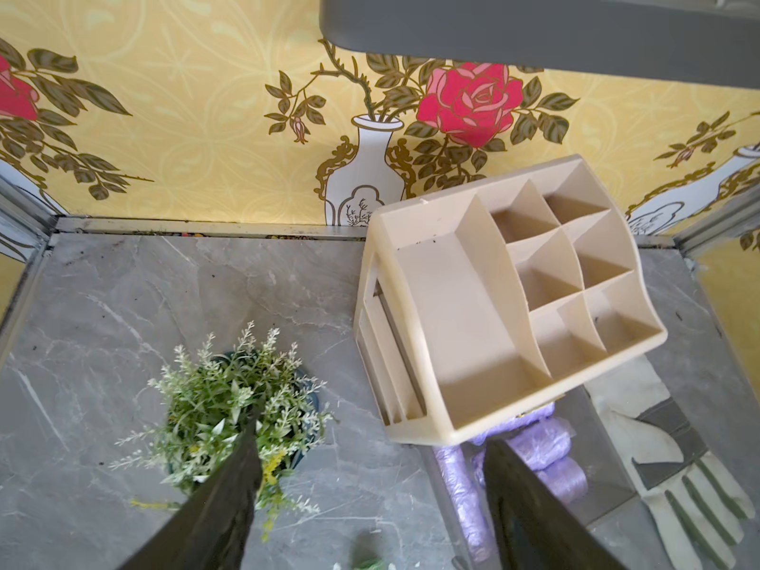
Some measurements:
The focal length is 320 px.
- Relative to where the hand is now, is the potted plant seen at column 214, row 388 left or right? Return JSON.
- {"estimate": "left"}
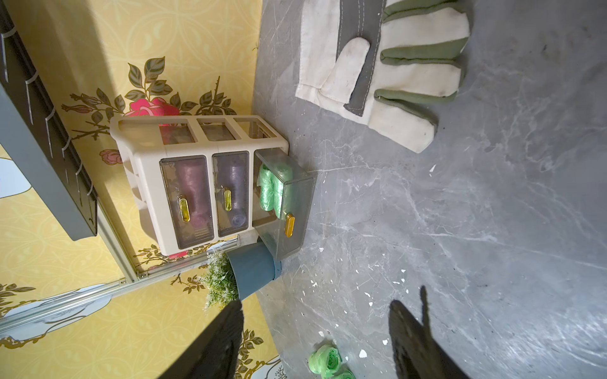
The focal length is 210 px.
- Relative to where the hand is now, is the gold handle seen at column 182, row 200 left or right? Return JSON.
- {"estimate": "left"}
